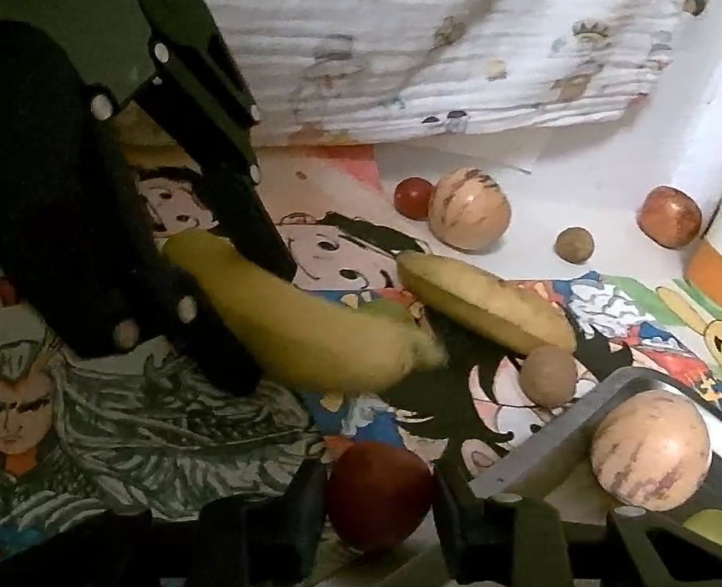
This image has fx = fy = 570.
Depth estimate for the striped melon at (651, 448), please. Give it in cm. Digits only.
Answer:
20.0
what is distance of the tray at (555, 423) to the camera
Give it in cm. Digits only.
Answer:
23.4
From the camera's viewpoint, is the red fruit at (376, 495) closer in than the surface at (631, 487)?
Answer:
Yes.
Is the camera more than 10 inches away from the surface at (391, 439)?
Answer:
No.
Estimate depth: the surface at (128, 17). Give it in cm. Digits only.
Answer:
14.9
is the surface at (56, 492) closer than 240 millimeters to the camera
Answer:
Yes.
